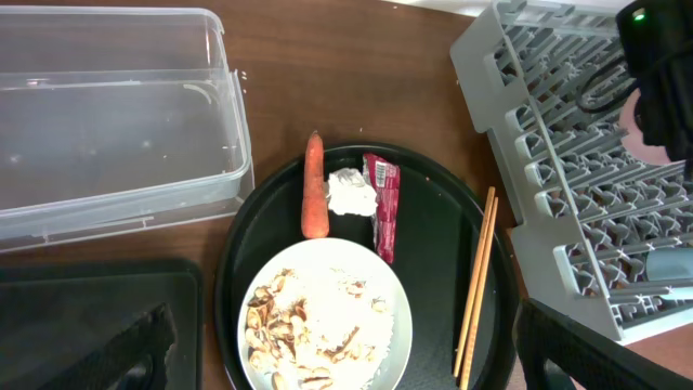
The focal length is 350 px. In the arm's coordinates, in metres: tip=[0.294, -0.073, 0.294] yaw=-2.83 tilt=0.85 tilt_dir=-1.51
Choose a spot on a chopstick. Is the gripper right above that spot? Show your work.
Chopstick: pixel (472, 309)
Spot straight below the gripper: (268, 326)
Gap right in the picture: about 0.241 m
Gap up in the picture: about 0.021 m
Picture right, in the arm's axes = (cos(yaw), sin(yaw)) = (cos(-2.83), sin(-2.83)) = (-0.952, -0.307)
Picture up, in the arm's axes = (-sin(yaw), cos(yaw)) = (0.307, -0.952)
Move = gap right * picture right + gap up * picture up = 0.241 * (-0.952, -0.307) + 0.021 * (0.307, -0.952) = (-0.223, -0.094) m
Target = tip + move = (0.294, -0.073) + (-0.223, -0.094) = (0.071, -0.167) m
Length of the move = sqrt((-0.223)^2 + (-0.094)^2) = 0.242 m
Lined up (within 0.02 m)? 0.242 >= 0.02, so no
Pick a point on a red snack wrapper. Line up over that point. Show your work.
Red snack wrapper: pixel (381, 172)
Spot straight below the gripper: (268, 326)
Gap right in the picture: about 0.126 m
Gap up in the picture: about 0.186 m
Picture right, in the arm's axes = (cos(yaw), sin(yaw)) = (cos(-2.83), sin(-2.83)) = (-0.952, -0.307)
Picture up, in the arm's axes = (-sin(yaw), cos(yaw)) = (0.307, -0.952)
Move = gap right * picture right + gap up * picture up = 0.126 * (-0.952, -0.307) + 0.186 * (0.307, -0.952) = (-0.063, -0.216) m
Target = tip + move = (0.294, -0.073) + (-0.063, -0.216) = (0.231, -0.289) m
Length of the move = sqrt((-0.063)^2 + (-0.216)^2) = 0.225 m
Lined up already (within 0.02 m)? 0.225 >= 0.02, so no
